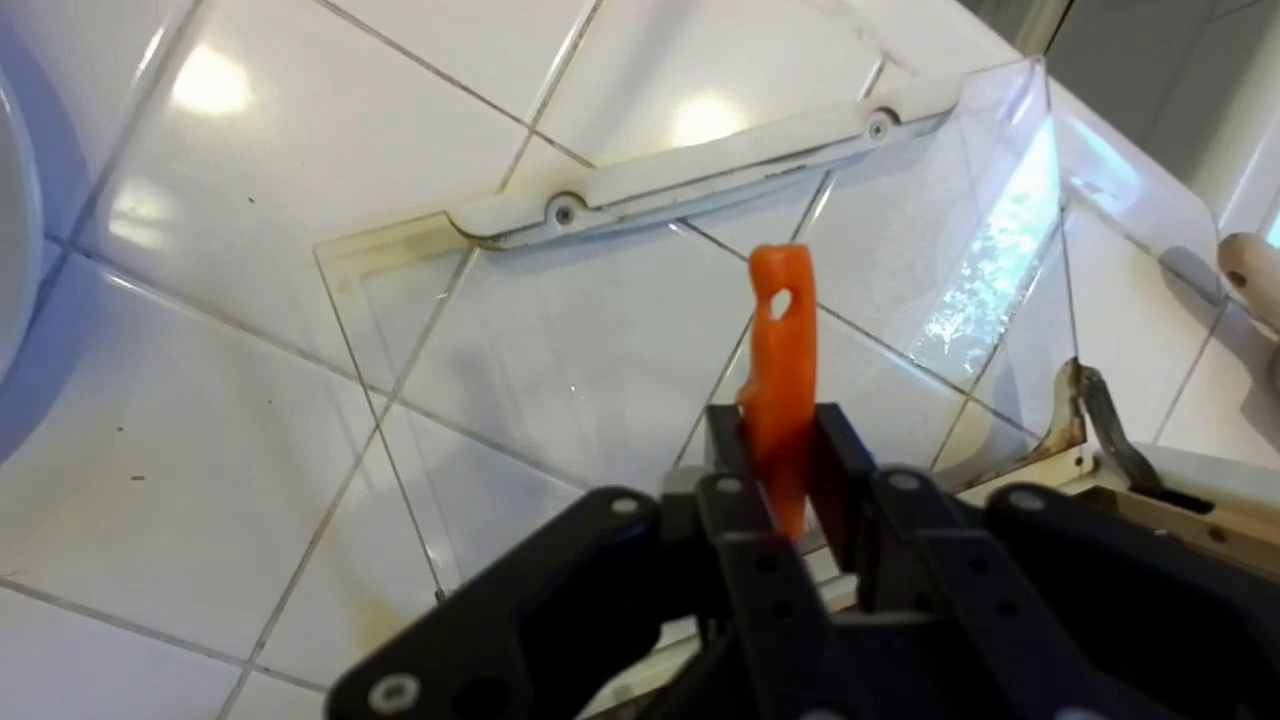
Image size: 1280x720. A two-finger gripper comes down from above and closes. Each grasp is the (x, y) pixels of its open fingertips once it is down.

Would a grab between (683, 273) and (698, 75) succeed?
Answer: Yes

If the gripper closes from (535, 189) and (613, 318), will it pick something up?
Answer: No

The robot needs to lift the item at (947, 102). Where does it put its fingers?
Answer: [[691, 120], [717, 224]]

